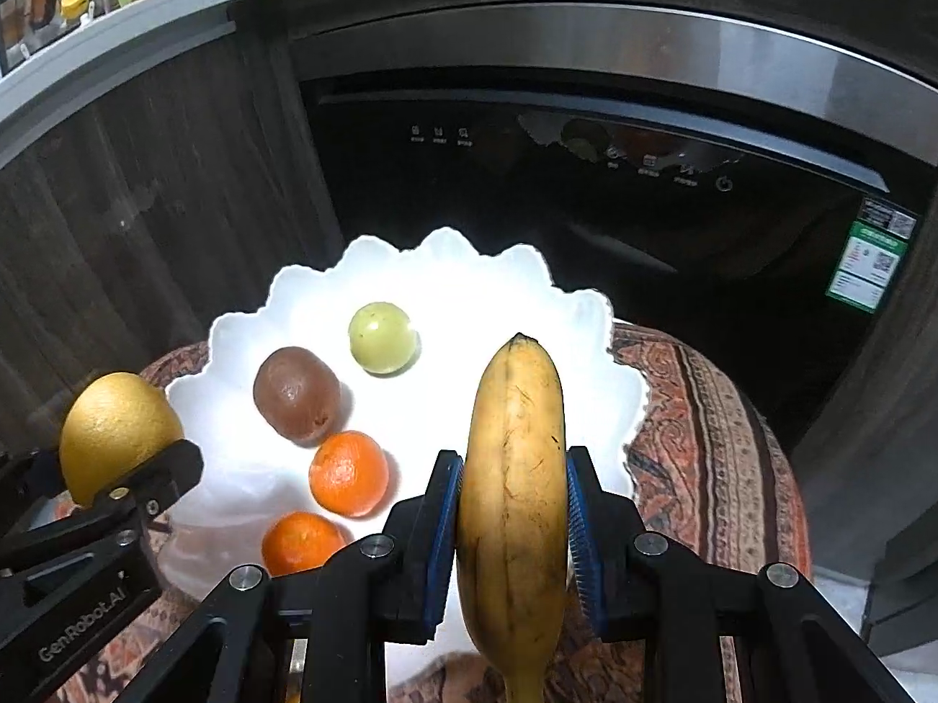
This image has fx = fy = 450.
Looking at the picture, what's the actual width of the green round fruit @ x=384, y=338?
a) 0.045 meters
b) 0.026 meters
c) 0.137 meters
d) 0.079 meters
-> a
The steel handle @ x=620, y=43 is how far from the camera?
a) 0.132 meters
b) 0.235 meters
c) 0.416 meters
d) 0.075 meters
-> b
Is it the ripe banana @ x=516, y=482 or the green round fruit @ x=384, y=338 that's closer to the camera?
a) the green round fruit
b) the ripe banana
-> b
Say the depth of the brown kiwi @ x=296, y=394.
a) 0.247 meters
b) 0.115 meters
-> a
